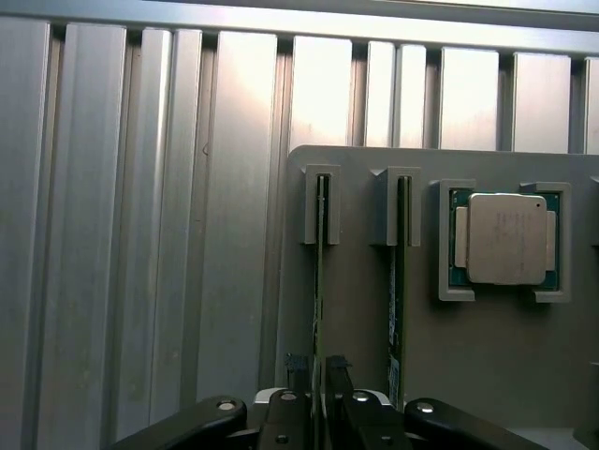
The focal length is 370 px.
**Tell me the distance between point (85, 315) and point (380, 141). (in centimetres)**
17.7

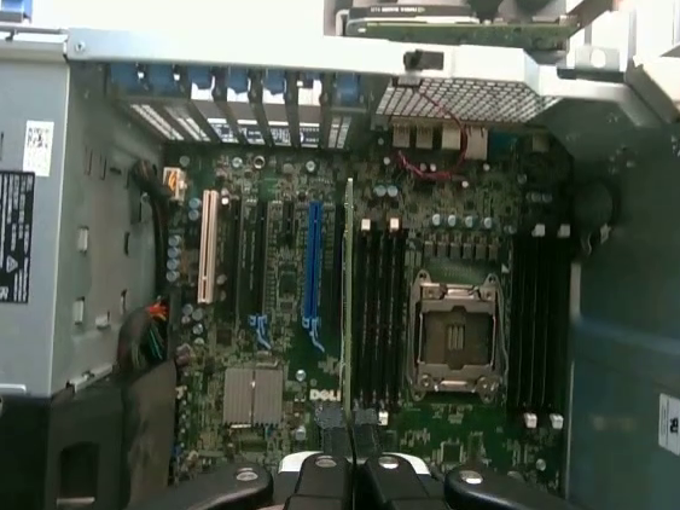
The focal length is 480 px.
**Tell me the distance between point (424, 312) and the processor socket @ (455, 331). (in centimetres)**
3.1

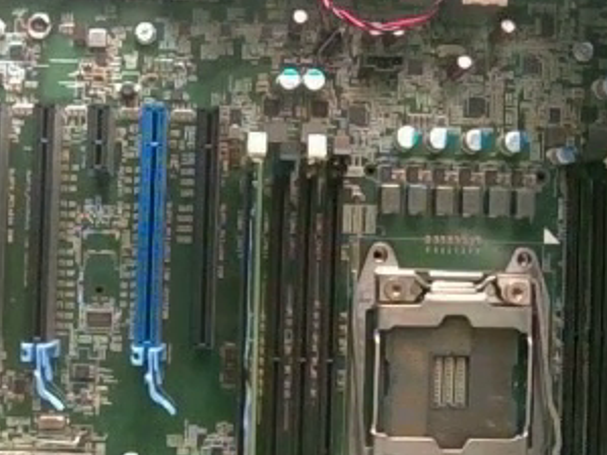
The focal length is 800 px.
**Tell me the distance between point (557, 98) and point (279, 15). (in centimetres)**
11.5

